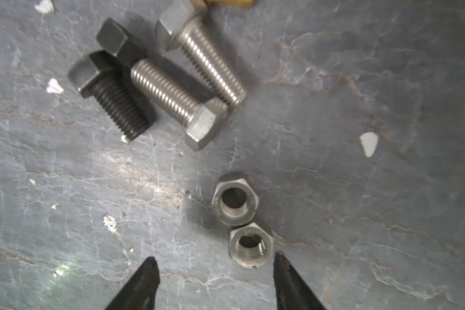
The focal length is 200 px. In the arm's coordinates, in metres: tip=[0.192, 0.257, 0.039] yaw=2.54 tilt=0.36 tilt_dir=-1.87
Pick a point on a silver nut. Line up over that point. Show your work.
Silver nut: at (250, 249)
Where the gripper would land: (223, 236)
Gap right in the image ≈ 0.016 m
Gap up in the image ≈ -0.006 m
Image right, in the arm's axes = (cos(yaw), sin(yaw)) = (cos(2.54), sin(2.54)) = (-0.824, 0.566)
Image up, in the arm's axes = (-sin(yaw), cos(yaw)) = (-0.566, -0.824)
Move = gap right * image right + gap up * image up = 0.016 * (-0.824, 0.566) + (-0.006) * (-0.566, -0.824) = (-0.010, 0.014) m
Target = tip + move = (0.192, 0.257) + (-0.010, 0.014) = (0.182, 0.271) m
Length of the move = sqrt((-0.010)^2 + 0.014^2) = 0.017 m
Lined up before moving (within 0.02 m)? 0.017 < 0.02, so yes
